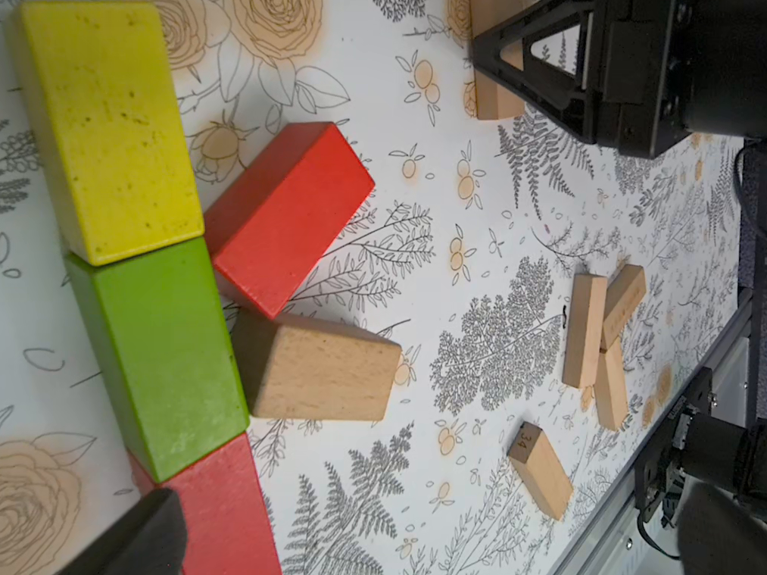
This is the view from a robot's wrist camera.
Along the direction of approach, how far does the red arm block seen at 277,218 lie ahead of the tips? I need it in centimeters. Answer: 8.2 centimeters
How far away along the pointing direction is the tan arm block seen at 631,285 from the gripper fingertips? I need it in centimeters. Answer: 27.8 centimeters
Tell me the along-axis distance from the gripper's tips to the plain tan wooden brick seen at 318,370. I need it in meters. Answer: 0.075 meters
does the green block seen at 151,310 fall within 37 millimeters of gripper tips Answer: no
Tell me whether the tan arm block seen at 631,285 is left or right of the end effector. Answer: right
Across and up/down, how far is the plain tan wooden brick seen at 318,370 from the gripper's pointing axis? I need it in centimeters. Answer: left by 3.7 centimeters; down by 3.7 centimeters
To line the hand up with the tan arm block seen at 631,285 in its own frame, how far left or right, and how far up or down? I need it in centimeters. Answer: right by 16.5 centimeters; down by 13.8 centimeters
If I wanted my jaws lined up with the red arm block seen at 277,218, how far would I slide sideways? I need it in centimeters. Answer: left by 4.6 centimeters
